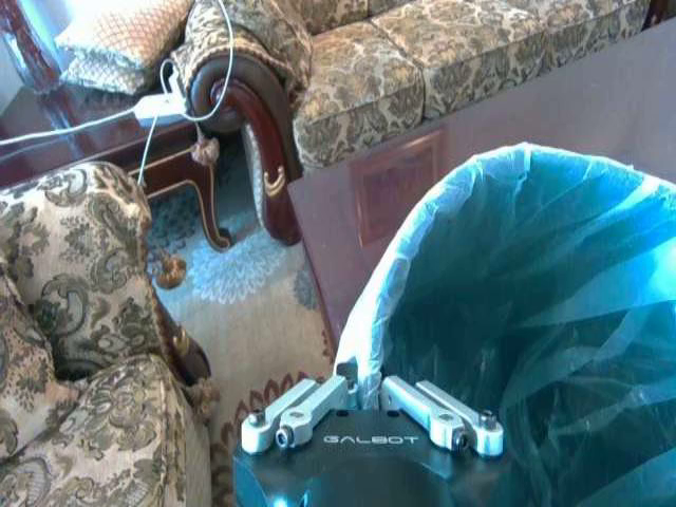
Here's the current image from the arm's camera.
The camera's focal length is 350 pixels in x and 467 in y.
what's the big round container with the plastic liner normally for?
holding trash
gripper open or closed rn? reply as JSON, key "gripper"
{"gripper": "closed"}
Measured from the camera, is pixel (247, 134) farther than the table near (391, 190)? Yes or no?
yes
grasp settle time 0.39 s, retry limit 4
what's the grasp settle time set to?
0.39 s
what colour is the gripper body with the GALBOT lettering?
black
